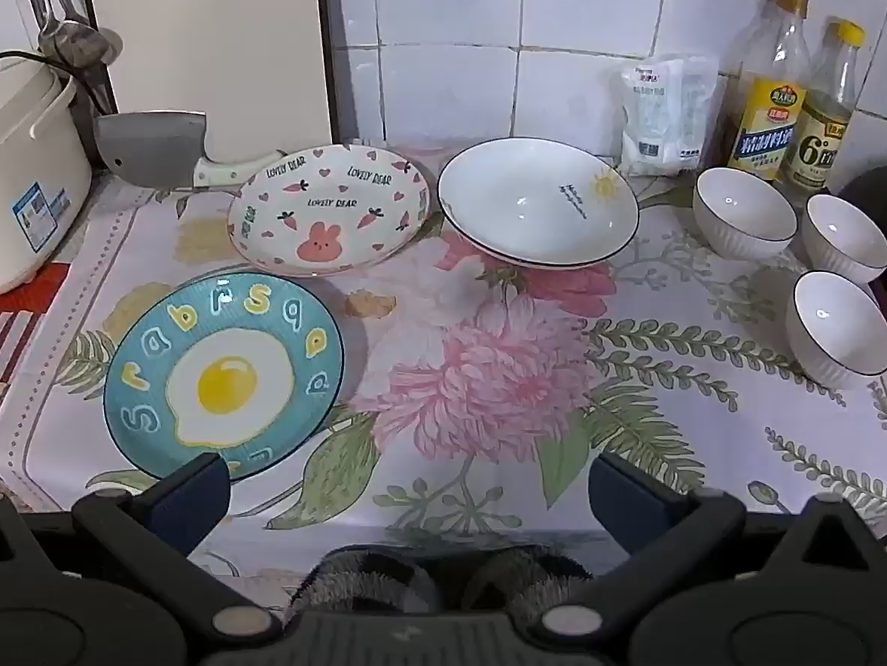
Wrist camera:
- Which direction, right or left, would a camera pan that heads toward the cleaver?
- Left.
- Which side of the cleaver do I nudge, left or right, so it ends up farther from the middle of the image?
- Right.
